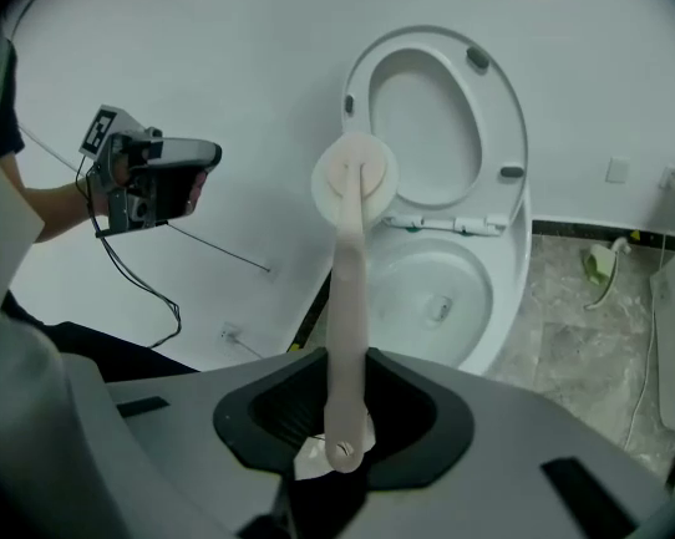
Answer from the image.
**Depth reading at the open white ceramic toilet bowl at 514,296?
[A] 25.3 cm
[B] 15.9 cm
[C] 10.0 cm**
[A] 25.3 cm

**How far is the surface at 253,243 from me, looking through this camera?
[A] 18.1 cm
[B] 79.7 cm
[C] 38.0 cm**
[B] 79.7 cm

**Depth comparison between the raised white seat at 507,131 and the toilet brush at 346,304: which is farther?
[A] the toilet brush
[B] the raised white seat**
[B] the raised white seat

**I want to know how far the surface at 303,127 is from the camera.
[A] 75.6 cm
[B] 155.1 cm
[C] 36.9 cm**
[A] 75.6 cm

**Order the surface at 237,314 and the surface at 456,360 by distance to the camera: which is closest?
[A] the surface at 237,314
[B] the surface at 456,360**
[B] the surface at 456,360

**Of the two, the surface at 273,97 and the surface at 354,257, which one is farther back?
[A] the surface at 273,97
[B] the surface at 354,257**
[A] the surface at 273,97

